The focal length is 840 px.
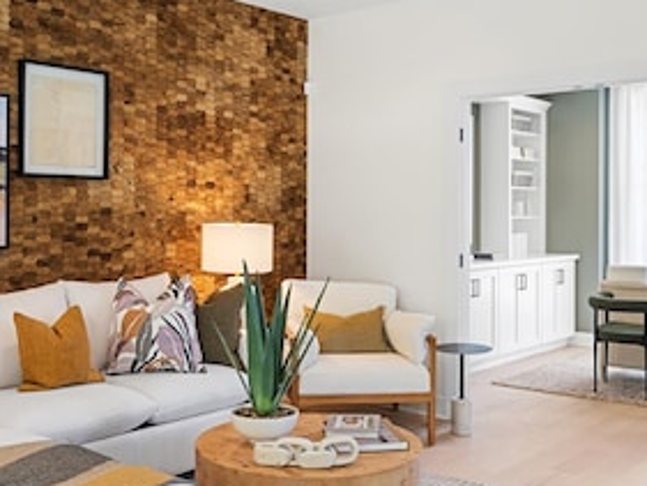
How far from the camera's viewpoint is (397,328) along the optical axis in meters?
4.87

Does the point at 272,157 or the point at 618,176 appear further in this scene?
the point at 618,176

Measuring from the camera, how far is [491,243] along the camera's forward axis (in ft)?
24.2

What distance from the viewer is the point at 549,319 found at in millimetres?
7484

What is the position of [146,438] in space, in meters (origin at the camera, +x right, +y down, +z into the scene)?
(-0.76, 0.83, 3.58)

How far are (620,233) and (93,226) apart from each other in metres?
5.11

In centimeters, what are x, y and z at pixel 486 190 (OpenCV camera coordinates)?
(142, -46, 742)

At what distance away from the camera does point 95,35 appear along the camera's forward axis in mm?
4468

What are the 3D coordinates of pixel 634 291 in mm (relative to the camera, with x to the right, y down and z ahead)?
(2260, 350, 6263)

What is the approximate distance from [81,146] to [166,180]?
0.63 meters

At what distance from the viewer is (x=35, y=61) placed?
4196 millimetres

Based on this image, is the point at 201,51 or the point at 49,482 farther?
the point at 201,51

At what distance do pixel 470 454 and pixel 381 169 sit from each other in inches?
77.2

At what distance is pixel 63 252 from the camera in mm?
4364

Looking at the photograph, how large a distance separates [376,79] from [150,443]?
9.58 feet

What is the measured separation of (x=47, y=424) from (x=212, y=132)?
2436mm

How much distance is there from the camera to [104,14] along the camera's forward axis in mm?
4506

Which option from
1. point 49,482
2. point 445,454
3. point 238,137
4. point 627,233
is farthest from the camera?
point 627,233

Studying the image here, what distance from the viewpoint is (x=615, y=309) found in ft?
19.4

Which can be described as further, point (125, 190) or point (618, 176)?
point (618, 176)

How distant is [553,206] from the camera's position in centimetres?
814

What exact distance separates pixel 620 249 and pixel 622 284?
5.22 feet

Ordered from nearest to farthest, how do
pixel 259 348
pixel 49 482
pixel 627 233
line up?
pixel 49 482 < pixel 259 348 < pixel 627 233
